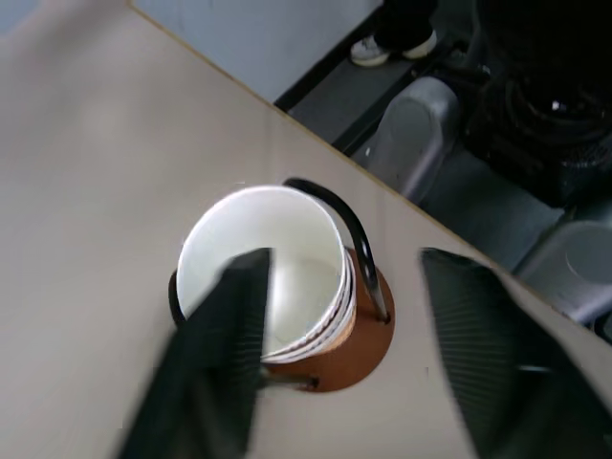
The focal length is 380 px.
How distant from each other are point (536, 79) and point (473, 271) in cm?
29.5

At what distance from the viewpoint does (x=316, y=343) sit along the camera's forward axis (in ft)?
0.571

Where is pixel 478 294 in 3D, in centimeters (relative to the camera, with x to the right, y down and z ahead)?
(3.4, 1.2, 7.5)

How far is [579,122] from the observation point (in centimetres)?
31.8

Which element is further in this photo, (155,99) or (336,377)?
(155,99)

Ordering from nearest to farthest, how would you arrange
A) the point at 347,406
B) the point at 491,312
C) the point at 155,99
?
1. the point at 491,312
2. the point at 347,406
3. the point at 155,99

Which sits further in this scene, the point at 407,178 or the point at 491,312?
the point at 407,178

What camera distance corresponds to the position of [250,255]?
0.096m

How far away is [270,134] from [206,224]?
0.175m

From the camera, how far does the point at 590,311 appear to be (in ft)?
1.395

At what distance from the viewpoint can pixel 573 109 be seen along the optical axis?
30.6 cm

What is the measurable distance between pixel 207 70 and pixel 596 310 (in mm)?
499

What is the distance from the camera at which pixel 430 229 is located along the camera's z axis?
0.276 m

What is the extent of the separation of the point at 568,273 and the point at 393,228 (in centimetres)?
26.6

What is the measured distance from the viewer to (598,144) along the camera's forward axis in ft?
1.122

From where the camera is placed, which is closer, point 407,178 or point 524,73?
point 524,73

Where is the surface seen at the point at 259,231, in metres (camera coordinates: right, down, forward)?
(-0.024, 0.000, 0.193)

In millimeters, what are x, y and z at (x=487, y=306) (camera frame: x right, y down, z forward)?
(35, 14, 73)

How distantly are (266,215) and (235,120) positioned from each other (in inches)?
7.41

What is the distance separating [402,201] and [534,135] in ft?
0.561

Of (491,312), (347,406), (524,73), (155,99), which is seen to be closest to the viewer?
(491,312)

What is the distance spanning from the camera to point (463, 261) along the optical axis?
0.087m

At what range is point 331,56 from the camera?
1.195 metres
